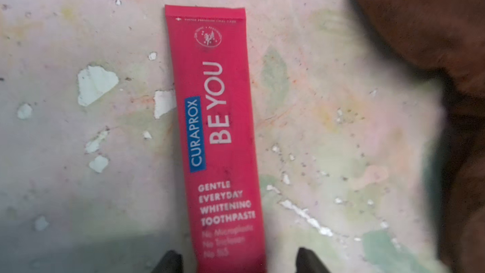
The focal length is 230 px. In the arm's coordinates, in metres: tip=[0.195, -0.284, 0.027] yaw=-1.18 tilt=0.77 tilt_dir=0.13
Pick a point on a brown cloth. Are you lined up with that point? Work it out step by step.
Brown cloth: pixel (474, 23)
Going straight down, the gripper lands at: (240, 248)
Offset right in the picture ≈ 0.117 m
Offset up in the picture ≈ 0.099 m
Picture right, in the arm's axes = (cos(yaw), sin(yaw)) = (cos(-1.18), sin(-1.18)) = (0.381, -0.925)
Picture up, in the arm's axes = (-sin(yaw), cos(yaw)) = (0.925, 0.381)
Move = offset right × picture right + offset up × picture up = 0.117 × (0.381, -0.925) + 0.099 × (0.925, 0.381) = (0.136, -0.071) m
New position = tip + move = (0.195, -0.284) + (0.136, -0.071) = (0.331, -0.355) m
Length of the move = √(0.136² + (-0.071)²) = 0.153 m
Lined up (within 0.02 m)? 0.153 ≥ 0.02, so no
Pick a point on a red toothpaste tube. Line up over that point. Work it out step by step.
Red toothpaste tube: pixel (206, 30)
Going straight down, the gripper lands at: (240, 248)
Offset right in the picture ≈ -0.017 m
Offset up in the picture ≈ 0.095 m
Picture right, in the arm's axes = (cos(yaw), sin(yaw)) = (cos(-1.18), sin(-1.18)) = (0.381, -0.925)
Picture up, in the arm's axes = (-sin(yaw), cos(yaw)) = (0.925, 0.381)
Move = offset right × picture right + offset up × picture up = -0.017 × (0.381, -0.925) + 0.095 × (0.925, 0.381) = (0.081, 0.052) m
New position = tip + move = (0.195, -0.284) + (0.081, 0.052) = (0.276, -0.232) m
Length of the move = √(0.081² + 0.052²) = 0.096 m
Lined up to begin with (within 0.02 m)? 0.096 ≥ 0.02, so no
